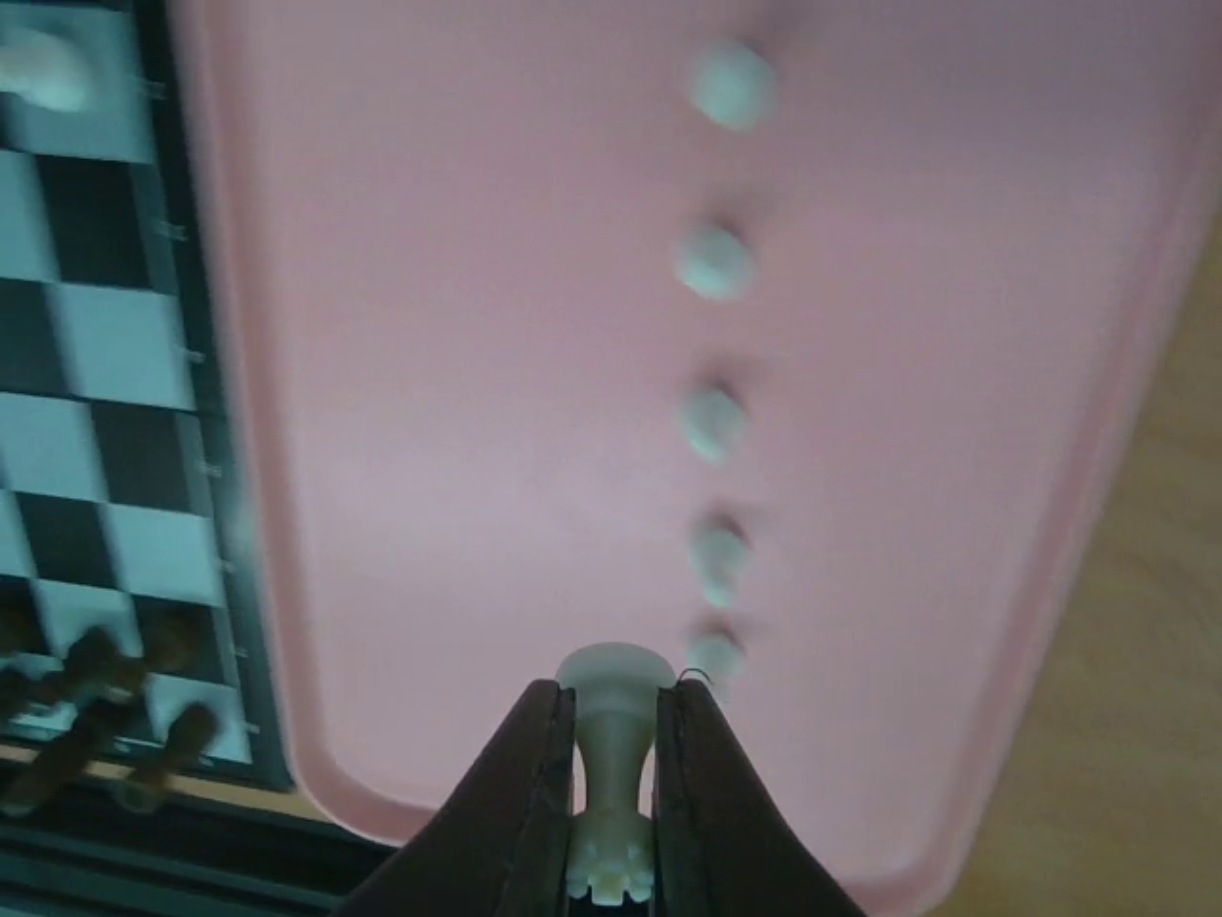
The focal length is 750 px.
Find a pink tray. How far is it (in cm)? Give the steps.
Location: (455, 191)
Endpoints: (251, 457), (1116, 457)
Apparent size = 1116 − 251 = 865 px
Physical size ≈ 22.4 cm
Depth = focal length × physical size ÷ apparent size = 750 × 22.4 ÷ 865 = 19.4 cm
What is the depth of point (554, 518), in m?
0.214
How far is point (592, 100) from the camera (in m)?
0.169
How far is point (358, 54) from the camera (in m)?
0.172
